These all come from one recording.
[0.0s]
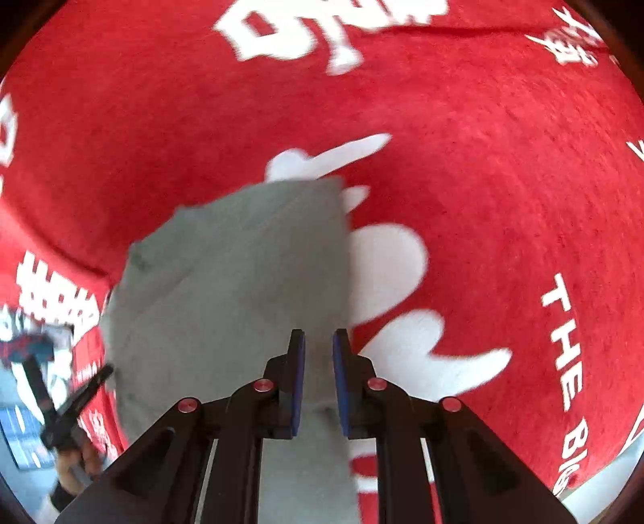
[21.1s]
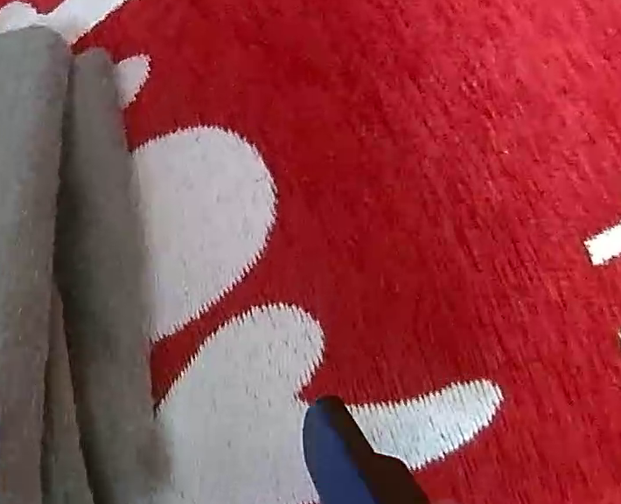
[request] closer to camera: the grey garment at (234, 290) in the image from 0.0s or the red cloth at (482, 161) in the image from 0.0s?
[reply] red cloth
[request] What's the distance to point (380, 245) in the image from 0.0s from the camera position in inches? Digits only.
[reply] 6.6
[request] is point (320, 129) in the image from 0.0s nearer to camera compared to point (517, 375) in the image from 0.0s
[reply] No
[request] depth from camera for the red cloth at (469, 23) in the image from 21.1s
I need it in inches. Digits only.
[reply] 6.6
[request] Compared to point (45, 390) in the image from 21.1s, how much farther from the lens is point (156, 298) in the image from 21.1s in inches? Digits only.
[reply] 1.0
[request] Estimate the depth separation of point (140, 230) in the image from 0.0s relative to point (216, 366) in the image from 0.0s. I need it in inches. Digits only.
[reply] 2.9
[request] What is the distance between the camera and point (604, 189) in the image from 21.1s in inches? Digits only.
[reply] 6.1
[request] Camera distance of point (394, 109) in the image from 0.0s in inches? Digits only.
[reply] 7.5
